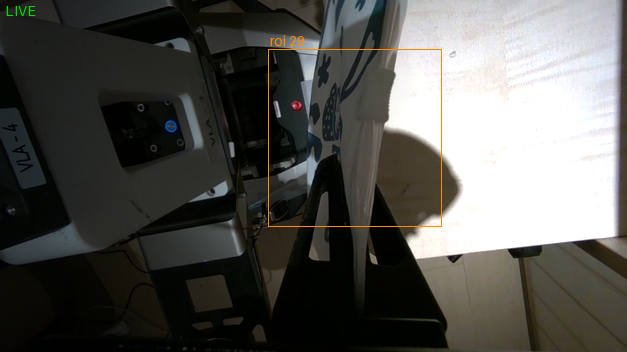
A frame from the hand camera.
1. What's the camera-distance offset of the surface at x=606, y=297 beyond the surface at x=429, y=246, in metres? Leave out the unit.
0.368
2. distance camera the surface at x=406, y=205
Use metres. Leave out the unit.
0.285
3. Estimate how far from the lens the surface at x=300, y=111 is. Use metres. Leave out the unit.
0.800
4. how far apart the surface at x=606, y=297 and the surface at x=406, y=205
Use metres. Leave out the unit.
0.693
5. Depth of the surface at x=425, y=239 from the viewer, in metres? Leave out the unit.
0.289
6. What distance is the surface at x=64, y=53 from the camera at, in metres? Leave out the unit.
0.193
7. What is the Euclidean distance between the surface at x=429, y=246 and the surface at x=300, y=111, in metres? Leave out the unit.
0.576
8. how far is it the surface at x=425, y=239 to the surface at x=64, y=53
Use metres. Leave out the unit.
0.304
